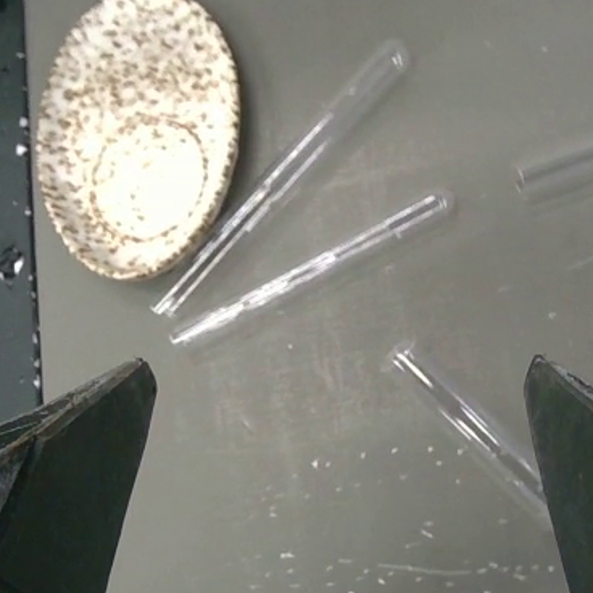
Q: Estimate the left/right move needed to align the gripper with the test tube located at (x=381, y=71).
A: 18 mm to the right.
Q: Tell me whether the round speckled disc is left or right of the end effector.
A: Left.
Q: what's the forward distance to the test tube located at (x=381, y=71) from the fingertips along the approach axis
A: 213 mm.
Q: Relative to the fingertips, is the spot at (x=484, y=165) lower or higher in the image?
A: Higher.
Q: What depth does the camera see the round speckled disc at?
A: 334 mm.
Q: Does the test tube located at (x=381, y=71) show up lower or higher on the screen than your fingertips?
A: Higher.
